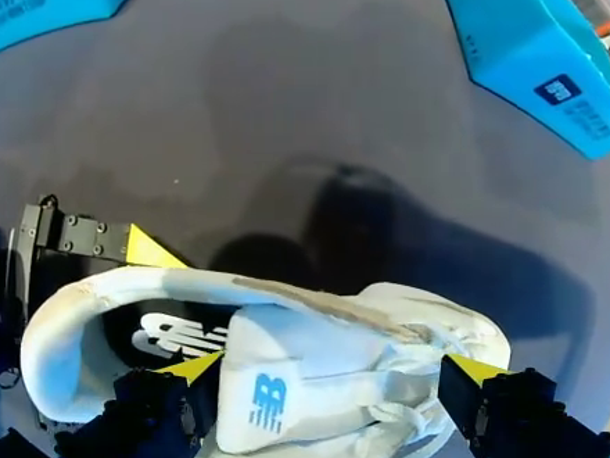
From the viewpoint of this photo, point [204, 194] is 7.6 inches away.
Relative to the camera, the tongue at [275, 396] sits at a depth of 3.6 inches.
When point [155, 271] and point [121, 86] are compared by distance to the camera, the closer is point [155, 271].
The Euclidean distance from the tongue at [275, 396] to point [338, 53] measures 10.6 inches.
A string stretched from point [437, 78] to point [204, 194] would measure 10.3 inches.
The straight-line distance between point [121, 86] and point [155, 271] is 7.3 inches.
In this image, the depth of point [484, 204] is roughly 9.8 inches.
